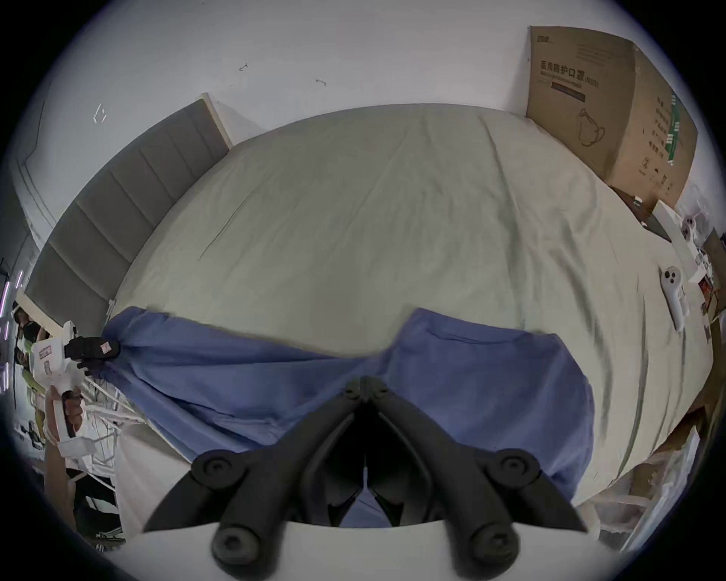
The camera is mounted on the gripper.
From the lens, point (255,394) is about seventeen centimetres away.
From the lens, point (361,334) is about nineteen centimetres away.
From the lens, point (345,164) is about thirty-eight centimetres away.
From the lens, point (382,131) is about forty-seven centimetres away.
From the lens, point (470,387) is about fifteen centimetres away.
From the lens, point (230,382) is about eighteen centimetres away.
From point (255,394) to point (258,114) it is one hundred twenty-one centimetres.
